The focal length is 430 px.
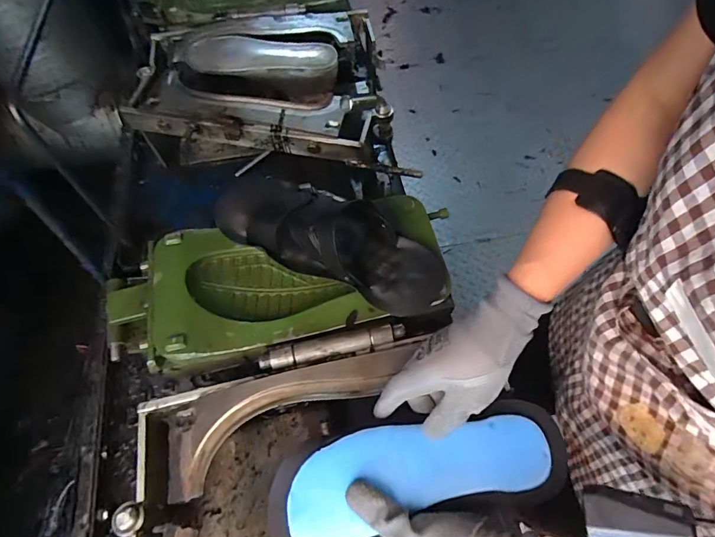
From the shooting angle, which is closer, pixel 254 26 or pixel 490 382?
pixel 490 382

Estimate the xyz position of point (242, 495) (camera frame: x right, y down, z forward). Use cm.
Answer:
(-14.4, 28.9, 55.7)

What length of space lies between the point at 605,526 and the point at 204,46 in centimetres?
87.5

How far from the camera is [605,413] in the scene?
1.241ft

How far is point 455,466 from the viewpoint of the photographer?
389 millimetres

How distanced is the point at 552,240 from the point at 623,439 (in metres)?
0.193

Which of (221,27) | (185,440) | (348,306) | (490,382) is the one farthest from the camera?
(221,27)

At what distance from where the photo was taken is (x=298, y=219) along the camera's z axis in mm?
490

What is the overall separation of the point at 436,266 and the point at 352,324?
12.3 cm

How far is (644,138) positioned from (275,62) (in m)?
0.608

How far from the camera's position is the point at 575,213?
0.346 metres

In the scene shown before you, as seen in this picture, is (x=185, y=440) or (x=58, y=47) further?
(x=58, y=47)

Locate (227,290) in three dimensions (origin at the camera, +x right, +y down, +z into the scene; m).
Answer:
(-0.160, 0.027, 0.546)

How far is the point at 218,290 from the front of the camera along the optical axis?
0.542 m

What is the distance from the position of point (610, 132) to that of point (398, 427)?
0.328 meters

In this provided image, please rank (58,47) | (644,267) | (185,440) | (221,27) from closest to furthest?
(644,267)
(185,440)
(221,27)
(58,47)

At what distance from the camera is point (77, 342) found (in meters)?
1.404

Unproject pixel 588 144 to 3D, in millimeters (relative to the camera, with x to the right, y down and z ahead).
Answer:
(208, -111, 367)

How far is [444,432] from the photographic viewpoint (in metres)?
0.388

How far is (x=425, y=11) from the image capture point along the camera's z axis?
2453 millimetres

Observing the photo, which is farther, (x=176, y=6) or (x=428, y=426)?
(x=176, y=6)

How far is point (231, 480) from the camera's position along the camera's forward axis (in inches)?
22.25

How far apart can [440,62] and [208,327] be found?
2093mm
